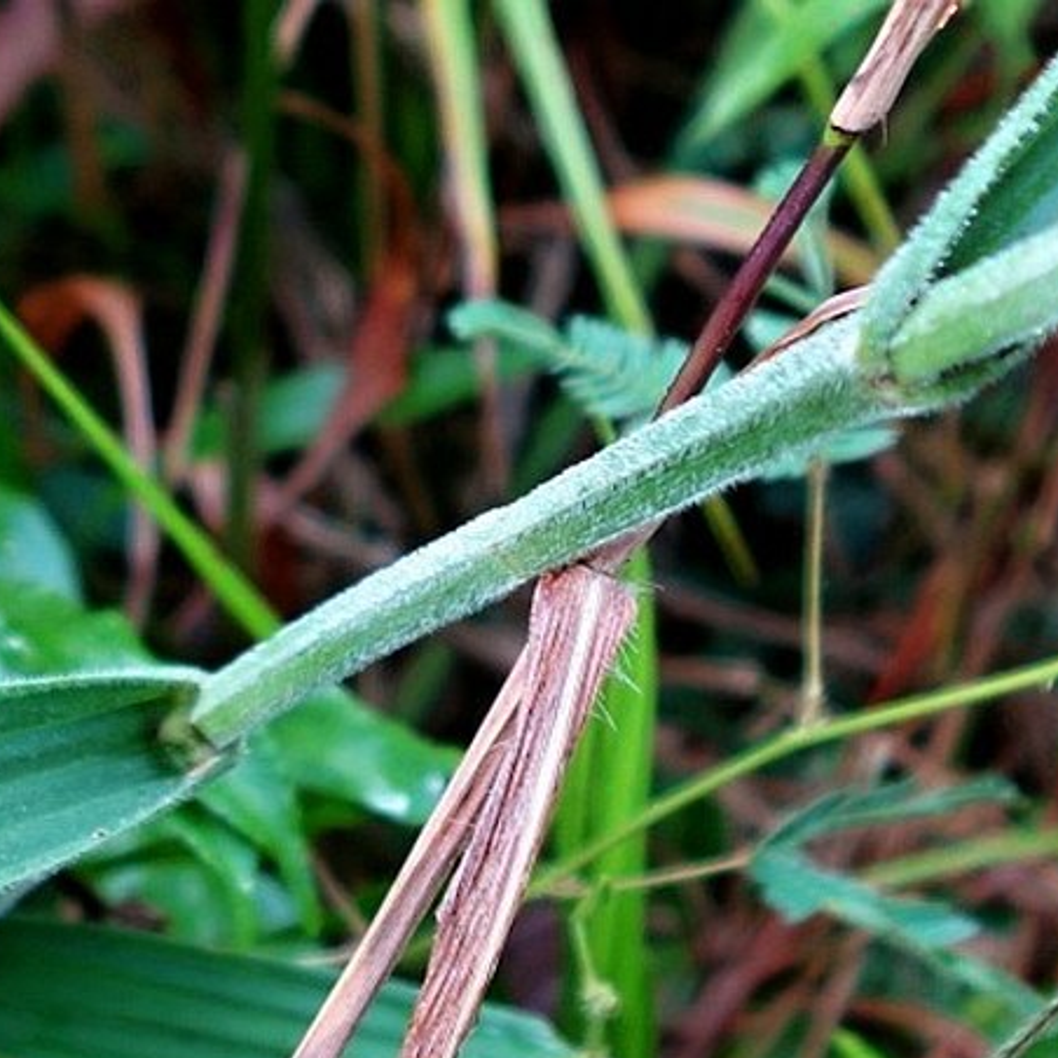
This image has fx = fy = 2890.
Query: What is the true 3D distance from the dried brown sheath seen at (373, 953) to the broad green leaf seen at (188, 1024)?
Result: I get 8.8 cm.
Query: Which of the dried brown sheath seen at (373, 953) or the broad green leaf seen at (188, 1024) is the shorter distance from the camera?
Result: The dried brown sheath sits closer.
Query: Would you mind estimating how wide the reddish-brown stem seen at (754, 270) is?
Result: About 0.3 cm.
